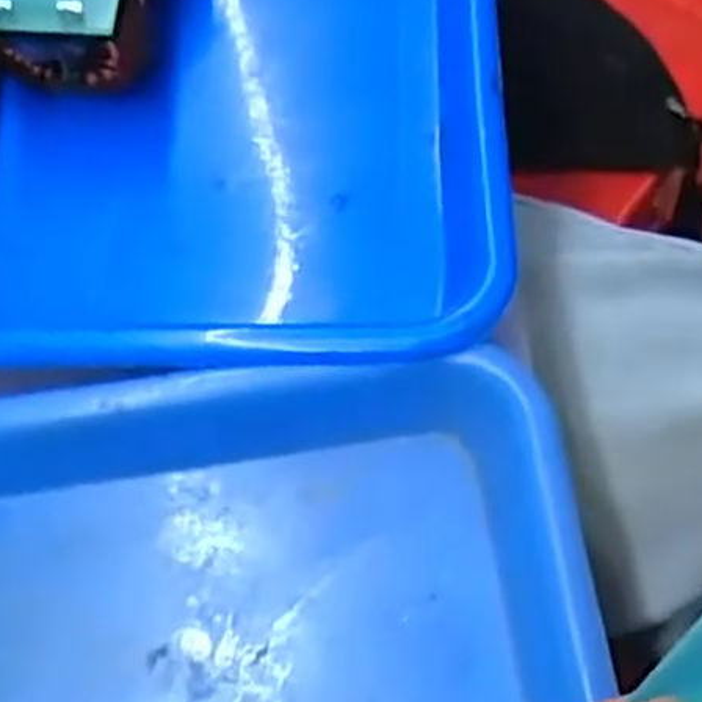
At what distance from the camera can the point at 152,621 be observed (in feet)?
0.90

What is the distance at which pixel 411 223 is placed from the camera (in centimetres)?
33.7

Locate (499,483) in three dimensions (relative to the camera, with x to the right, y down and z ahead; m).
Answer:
(0.040, 0.035, 0.274)

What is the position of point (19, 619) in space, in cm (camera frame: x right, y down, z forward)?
(-8.4, 6.9, 27.8)

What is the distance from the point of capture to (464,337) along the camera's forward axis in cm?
27.2

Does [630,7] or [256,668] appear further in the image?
[630,7]

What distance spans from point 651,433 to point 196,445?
17.3 cm

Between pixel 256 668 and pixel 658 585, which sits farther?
pixel 658 585

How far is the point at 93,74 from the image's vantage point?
0.34m

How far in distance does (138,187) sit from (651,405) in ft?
0.64

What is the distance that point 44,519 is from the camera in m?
0.29

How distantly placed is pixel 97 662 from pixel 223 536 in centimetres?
4.3

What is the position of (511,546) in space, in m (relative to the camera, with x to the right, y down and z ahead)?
(0.042, 0.051, 0.268)

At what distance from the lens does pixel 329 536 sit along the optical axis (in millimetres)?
281

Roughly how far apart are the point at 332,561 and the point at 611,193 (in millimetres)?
411

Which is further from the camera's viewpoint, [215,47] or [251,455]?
[215,47]

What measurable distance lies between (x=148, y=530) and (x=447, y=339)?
95 millimetres

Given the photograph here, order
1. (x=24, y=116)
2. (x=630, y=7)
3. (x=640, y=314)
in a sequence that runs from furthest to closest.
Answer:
(x=630, y=7) → (x=640, y=314) → (x=24, y=116)

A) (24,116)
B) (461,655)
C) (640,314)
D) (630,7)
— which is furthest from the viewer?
(630,7)

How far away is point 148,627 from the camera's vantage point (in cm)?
27.4

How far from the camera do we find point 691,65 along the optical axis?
702mm

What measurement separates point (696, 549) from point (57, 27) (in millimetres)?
284

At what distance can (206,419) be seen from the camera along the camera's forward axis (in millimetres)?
278
